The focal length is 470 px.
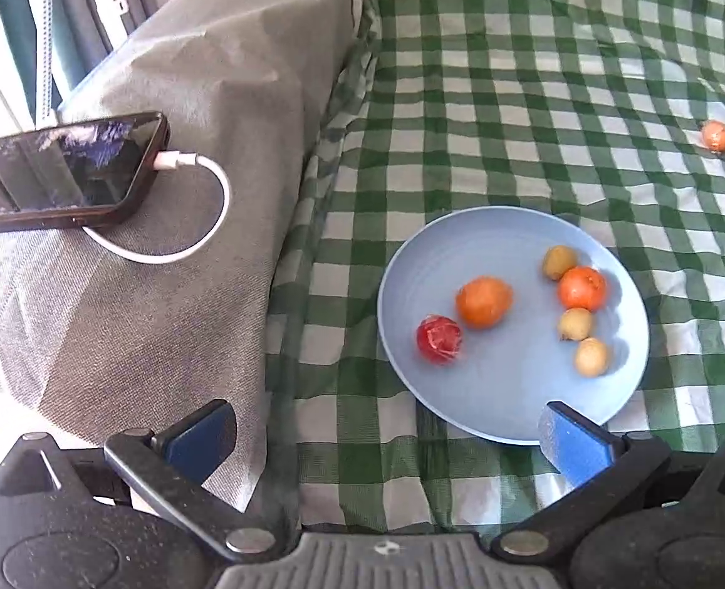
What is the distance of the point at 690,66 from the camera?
0.480 m

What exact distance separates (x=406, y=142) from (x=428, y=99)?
3.43 inches

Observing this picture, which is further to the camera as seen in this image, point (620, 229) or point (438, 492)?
point (620, 229)

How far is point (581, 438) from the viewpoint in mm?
105

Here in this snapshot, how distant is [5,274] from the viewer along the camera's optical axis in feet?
0.608

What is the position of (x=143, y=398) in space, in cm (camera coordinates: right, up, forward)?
(-10.2, -4.8, 19.6)

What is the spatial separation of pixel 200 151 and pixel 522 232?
25.4cm

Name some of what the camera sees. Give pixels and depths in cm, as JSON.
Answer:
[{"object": "grey padded armrest", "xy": [167, 244], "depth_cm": 21.6}, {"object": "light blue plate", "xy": [404, 276], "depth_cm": 34.1}, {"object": "checked cloth", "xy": [591, 30], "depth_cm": 49.1}, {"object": "phone", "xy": [55, 168], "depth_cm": 21.3}]

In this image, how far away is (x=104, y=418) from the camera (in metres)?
0.180

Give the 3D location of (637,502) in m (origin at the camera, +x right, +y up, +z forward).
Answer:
(0.051, -0.040, 0.071)

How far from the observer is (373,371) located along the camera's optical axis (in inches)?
12.31

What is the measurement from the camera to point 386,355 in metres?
0.318

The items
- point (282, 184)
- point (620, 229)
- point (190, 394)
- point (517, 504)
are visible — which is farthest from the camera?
point (620, 229)

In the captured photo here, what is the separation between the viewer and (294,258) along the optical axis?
1.159ft

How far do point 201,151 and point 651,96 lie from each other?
1.816 ft

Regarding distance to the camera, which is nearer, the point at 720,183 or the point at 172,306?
the point at 172,306

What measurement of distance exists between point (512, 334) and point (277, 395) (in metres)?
0.169

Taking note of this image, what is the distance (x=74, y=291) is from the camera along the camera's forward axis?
0.625 ft
